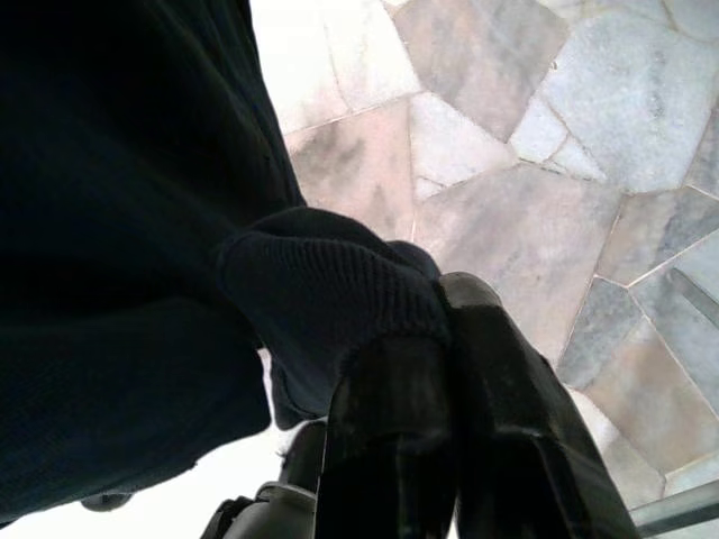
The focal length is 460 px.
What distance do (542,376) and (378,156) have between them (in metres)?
0.717

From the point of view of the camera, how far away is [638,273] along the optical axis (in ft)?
2.388

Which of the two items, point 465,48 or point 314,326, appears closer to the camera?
point 314,326

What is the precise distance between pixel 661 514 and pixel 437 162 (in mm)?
547

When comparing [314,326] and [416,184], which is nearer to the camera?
[314,326]

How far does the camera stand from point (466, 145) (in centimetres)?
75.8

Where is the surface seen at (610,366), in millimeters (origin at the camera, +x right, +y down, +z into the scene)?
(394, 156, 701)

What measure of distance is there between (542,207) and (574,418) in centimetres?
74.7

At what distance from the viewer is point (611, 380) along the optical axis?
27.46 inches

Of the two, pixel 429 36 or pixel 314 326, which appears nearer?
pixel 314 326

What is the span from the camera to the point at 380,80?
2.542ft

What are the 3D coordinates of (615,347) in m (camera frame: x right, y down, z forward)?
(0.404, 0.127, 0.706)

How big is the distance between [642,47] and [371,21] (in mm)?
487

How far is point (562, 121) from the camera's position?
774 mm

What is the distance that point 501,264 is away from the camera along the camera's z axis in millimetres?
725

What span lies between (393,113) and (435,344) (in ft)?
2.466

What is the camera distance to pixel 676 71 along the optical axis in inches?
31.49

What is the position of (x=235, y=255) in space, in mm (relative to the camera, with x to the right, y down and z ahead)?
(-24, -2, 88)

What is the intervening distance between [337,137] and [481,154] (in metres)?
0.241

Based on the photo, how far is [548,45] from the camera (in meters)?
0.798

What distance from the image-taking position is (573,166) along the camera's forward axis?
76.0cm
